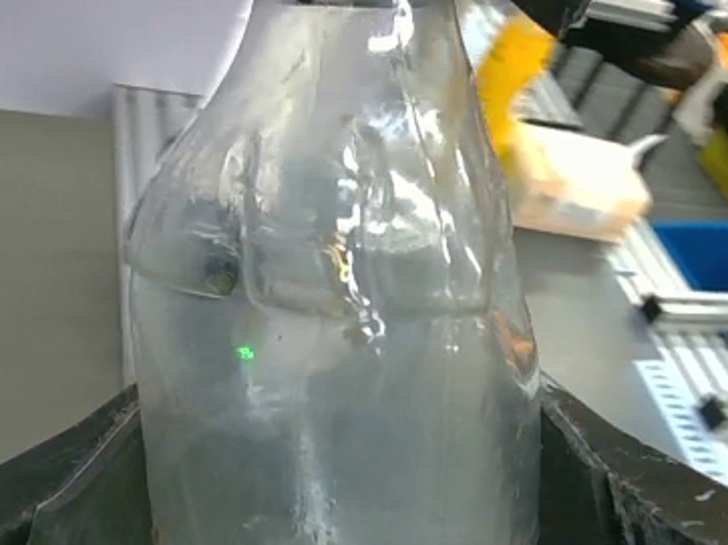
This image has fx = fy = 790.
Query: Could you estimate how far the surface at (121, 157) is from the camera?
Result: 0.719 m.
Query: Find how much deeper the surface at (678, 11) is than the surface at (155, 236) in this image.
Result: 1.387 m.
Query: The surface at (678, 11) and the surface at (447, 507): distance?
Result: 1.590 m.
Query: Give me the range from the camera to the surface at (300, 308).
Result: 0.091 m.
Query: Let me know the depth of the surface at (332, 483).
Result: 0.095 m.
